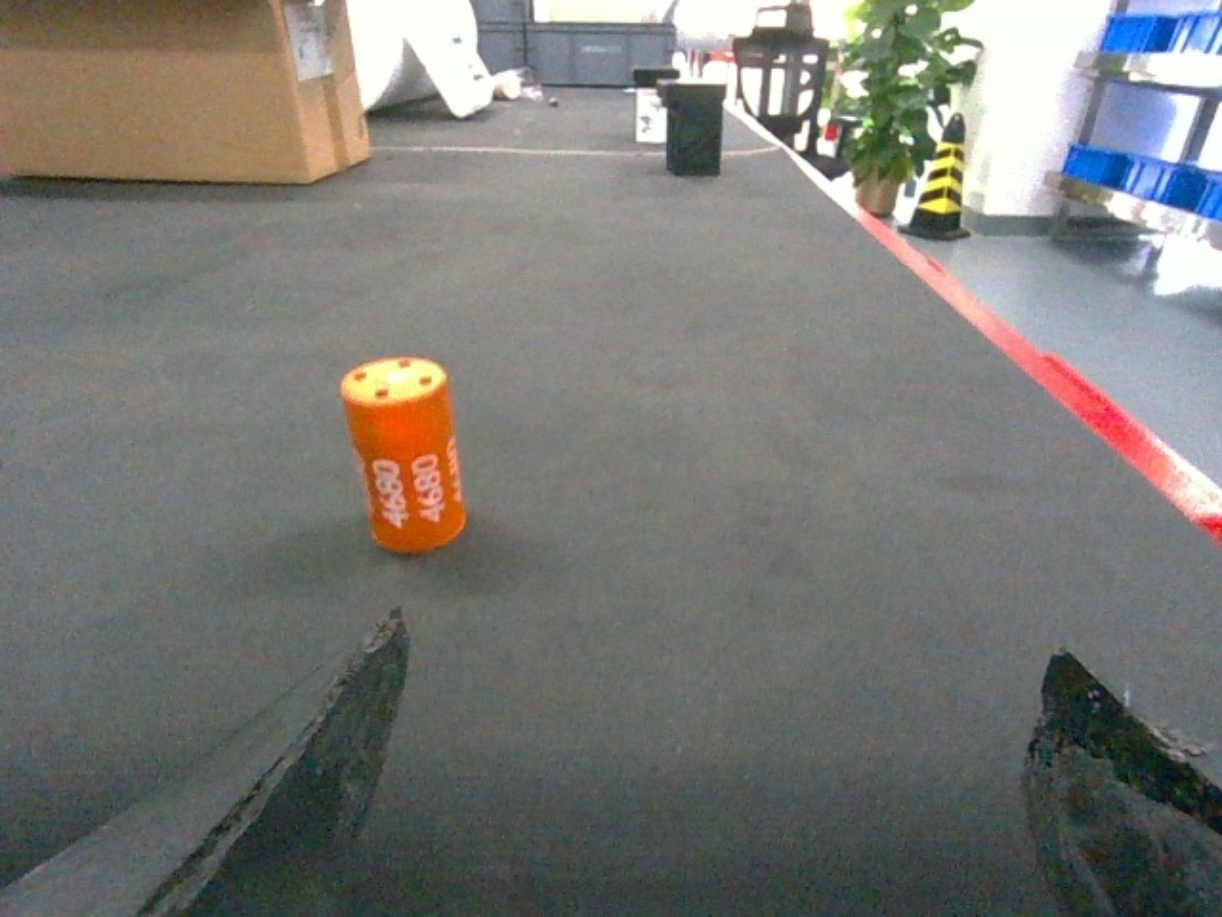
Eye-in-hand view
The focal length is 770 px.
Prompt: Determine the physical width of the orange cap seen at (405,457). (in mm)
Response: 43

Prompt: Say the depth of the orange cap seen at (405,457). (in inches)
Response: 13.1

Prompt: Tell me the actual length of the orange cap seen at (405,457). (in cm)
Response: 9.2

